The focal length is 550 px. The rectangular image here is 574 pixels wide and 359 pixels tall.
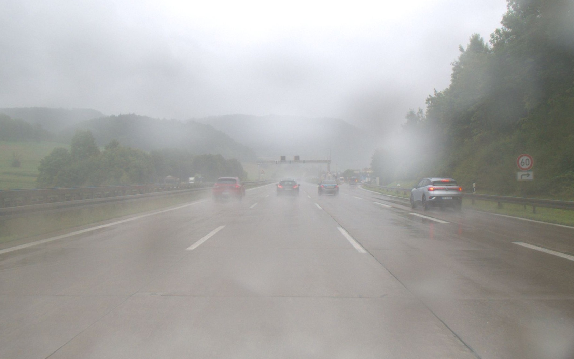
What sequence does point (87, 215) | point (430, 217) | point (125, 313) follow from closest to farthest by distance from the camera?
point (125, 313)
point (87, 215)
point (430, 217)

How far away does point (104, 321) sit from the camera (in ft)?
19.8

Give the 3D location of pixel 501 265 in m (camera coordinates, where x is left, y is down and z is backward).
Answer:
(-9.90, 3.79, -25.14)

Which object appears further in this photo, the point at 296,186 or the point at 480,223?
the point at 296,186

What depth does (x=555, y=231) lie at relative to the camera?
24329 millimetres

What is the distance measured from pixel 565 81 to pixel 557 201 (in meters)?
18.4

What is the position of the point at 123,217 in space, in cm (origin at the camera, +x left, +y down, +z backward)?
(658, 145, -2253)

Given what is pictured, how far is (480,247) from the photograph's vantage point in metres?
25.5

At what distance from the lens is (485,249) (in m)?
25.4

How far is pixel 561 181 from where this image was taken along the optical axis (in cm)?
3060

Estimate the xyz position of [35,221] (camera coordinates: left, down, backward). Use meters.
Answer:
(7.05, 1.13, -15.74)

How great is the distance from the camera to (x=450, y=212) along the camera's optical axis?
83.7 ft

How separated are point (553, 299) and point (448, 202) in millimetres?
19003

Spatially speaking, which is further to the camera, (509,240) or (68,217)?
(509,240)

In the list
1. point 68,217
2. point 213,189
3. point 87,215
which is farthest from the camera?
point 213,189

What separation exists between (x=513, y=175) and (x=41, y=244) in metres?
20.2

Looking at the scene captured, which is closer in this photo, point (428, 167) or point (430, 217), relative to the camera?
point (430, 217)

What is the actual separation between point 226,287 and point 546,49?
1561 inches

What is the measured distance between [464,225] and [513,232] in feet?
7.14

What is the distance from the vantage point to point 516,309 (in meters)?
6.49

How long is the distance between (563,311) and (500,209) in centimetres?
2046

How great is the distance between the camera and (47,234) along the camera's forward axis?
15488 millimetres

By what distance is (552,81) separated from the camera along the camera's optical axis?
4468 centimetres
